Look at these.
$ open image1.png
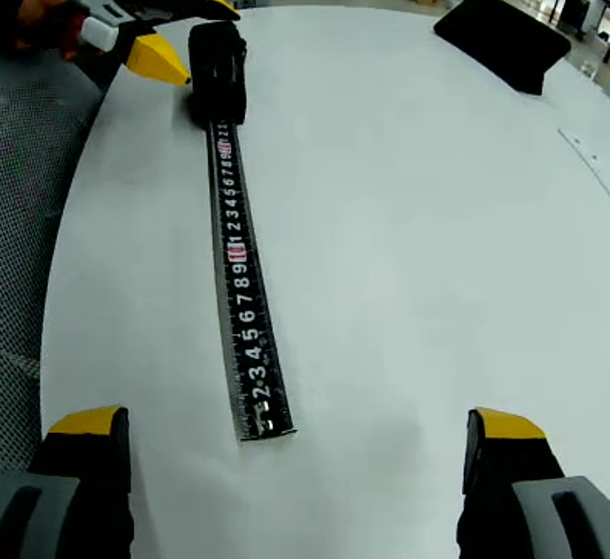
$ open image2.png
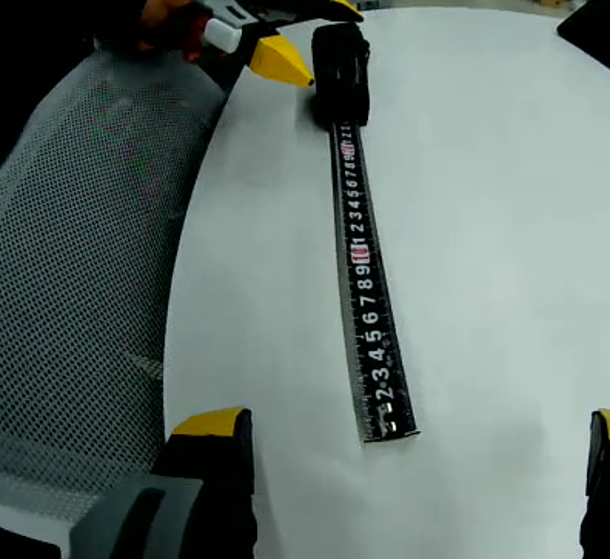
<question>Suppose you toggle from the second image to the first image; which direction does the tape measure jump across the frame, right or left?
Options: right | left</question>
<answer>left</answer>
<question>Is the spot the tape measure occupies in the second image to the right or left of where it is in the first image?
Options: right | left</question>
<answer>right</answer>
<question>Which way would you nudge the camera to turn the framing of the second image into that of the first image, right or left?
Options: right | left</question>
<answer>right</answer>
